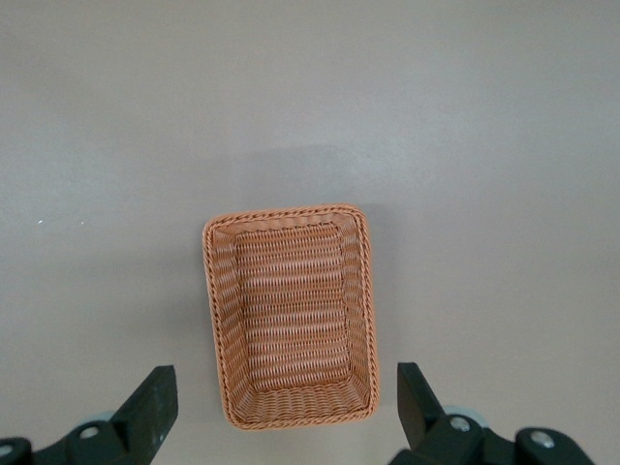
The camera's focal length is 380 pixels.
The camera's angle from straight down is 6°.
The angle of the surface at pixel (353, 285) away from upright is 25°.
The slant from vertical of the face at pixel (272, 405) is 20°.
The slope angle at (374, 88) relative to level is 0°.
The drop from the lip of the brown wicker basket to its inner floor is 6.1 centimetres.
